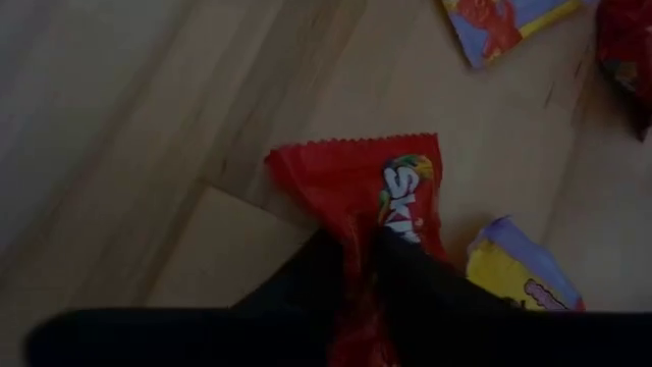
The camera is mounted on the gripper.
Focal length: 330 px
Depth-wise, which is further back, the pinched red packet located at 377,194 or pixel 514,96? The farther one is pixel 514,96.
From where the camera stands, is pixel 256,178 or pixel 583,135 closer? The closer one is pixel 256,178.
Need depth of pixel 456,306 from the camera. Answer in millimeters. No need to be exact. 59 millimetres or so.
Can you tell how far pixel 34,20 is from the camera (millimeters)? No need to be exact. The depth is 91 millimetres.
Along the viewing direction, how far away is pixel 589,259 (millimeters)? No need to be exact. Pixel 589,259 sits about 153 millimetres away.
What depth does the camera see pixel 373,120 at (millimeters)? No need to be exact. Close to 121 millimetres.
